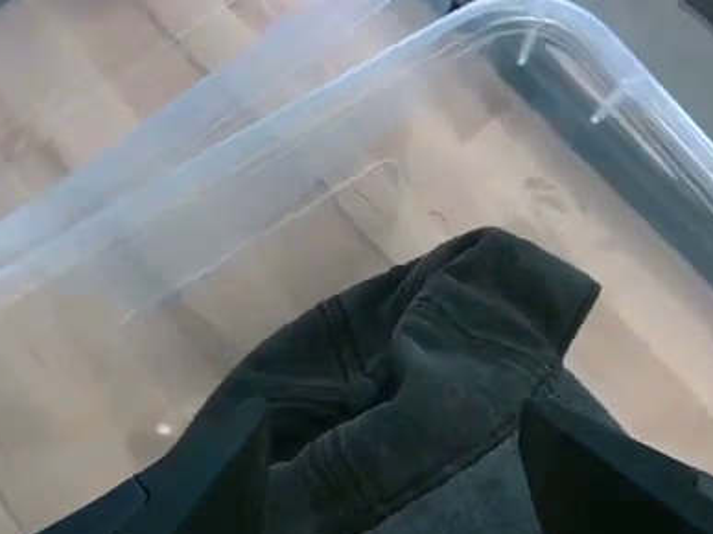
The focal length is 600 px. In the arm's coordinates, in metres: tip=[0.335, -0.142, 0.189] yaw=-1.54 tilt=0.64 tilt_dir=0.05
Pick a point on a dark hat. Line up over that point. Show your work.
Dark hat: pixel (408, 406)
Where the gripper would land: (388, 463)
Offset right in the image ≈ 0.007 m
Offset up in the image ≈ 0.019 m
Image right, in the arm's axes = (cos(yaw), sin(yaw)) = (cos(-1.54), sin(-1.54)) = (0.031, -1.000)
Image up, in the arm's axes = (-sin(yaw), cos(yaw)) = (1.000, 0.031)
Move = offset right × image right + offset up × image up = 0.007 × (0.031, -1.000) + 0.019 × (1.000, 0.031) = (0.019, -0.006) m
New position = tip + move = (0.335, -0.142) + (0.019, -0.006) = (0.354, -0.148) m
Length of the move = √(0.019² + (-0.006)²) = 0.01992 m
Lined up before moving (within 0.02 m)? 0.01992 < 0.02, so yes
